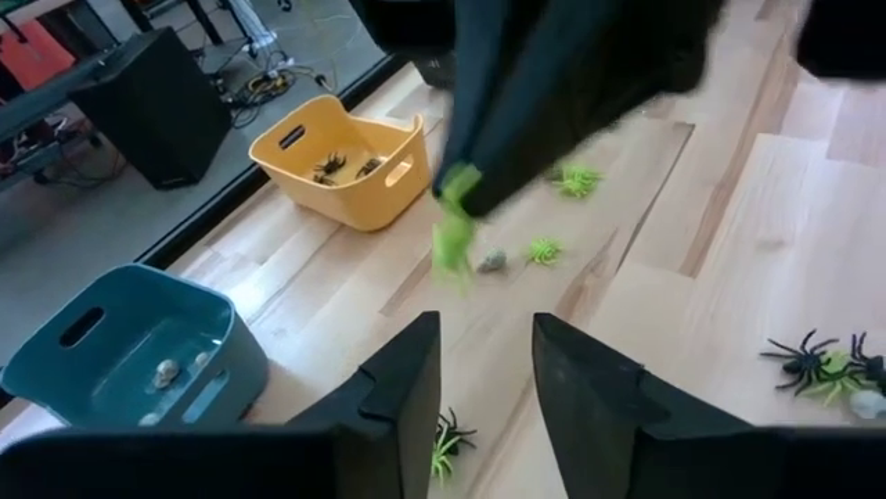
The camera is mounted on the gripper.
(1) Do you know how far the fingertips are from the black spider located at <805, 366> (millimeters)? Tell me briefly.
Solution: Roughly 205 mm.
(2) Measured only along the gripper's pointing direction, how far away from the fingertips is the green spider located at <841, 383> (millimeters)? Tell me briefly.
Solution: I'd say 82 mm.
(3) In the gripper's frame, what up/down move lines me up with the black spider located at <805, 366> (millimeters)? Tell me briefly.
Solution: Go 73 mm down.
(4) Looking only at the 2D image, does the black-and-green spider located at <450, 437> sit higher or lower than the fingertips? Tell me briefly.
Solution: In the 2D image, the black-and-green spider located at <450, 437> appears lower than the fingertips.
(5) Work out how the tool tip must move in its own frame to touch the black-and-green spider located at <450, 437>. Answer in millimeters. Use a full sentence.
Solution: The gripper should go 9 mm to the left, 120 mm down and 97 mm forward.
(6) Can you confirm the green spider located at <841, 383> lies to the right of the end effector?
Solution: yep
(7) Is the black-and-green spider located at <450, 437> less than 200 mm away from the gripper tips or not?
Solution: yep
